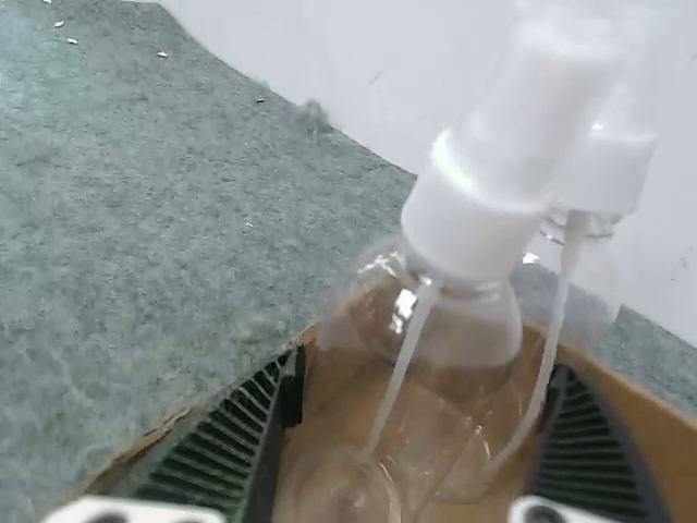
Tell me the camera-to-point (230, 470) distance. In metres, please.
0.087 meters
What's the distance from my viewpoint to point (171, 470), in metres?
0.083 meters
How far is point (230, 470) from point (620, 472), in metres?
0.066 meters
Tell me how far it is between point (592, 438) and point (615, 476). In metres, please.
0.009 meters
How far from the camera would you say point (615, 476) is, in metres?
0.082 meters
